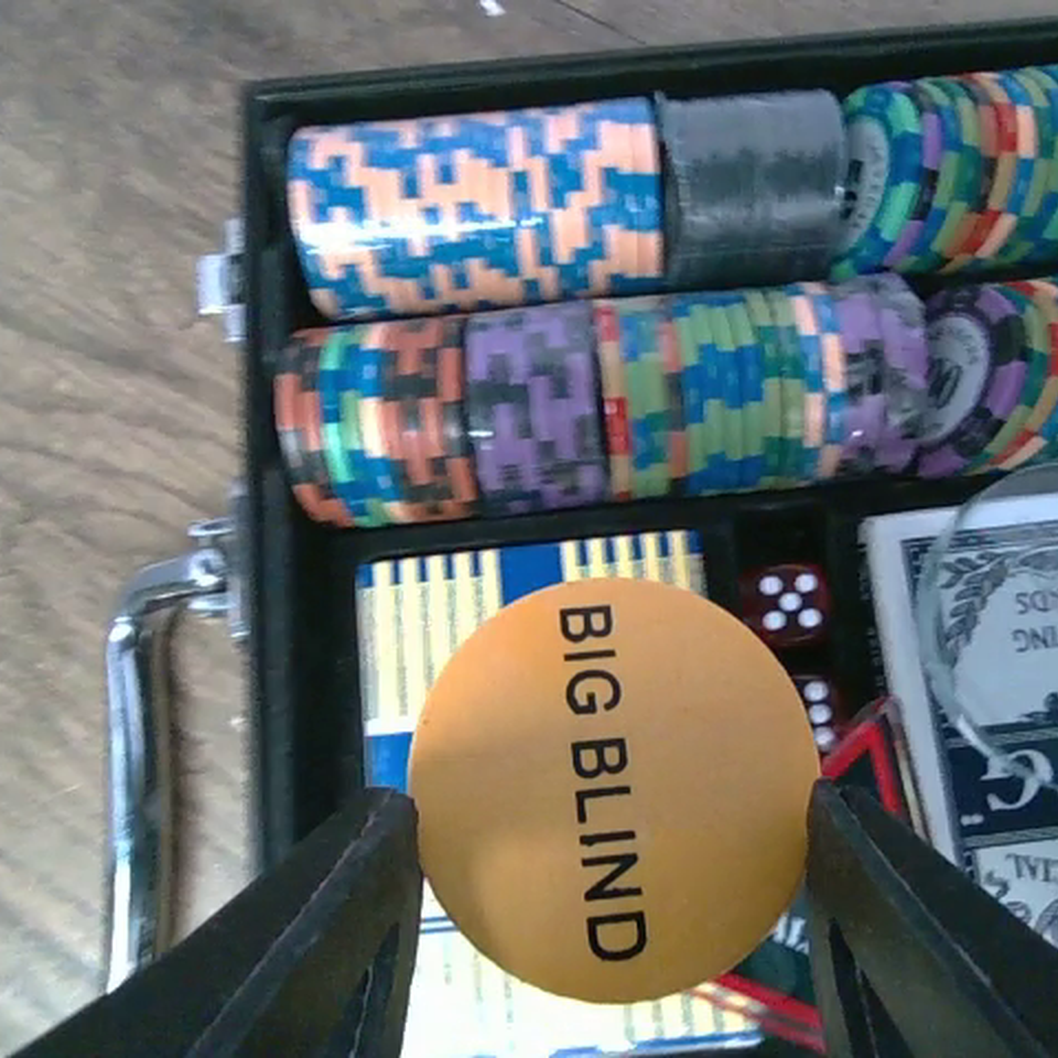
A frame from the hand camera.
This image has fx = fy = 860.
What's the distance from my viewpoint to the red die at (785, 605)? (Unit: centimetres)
It's about 16.8 cm away.
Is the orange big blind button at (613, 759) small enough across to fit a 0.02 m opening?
no
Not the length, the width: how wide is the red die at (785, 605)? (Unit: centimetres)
Approximately 1.7 cm.
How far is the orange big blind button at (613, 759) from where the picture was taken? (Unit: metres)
Estimated at 0.092 m.
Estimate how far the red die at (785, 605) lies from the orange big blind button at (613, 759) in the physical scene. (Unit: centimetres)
Just about 8.4 cm.
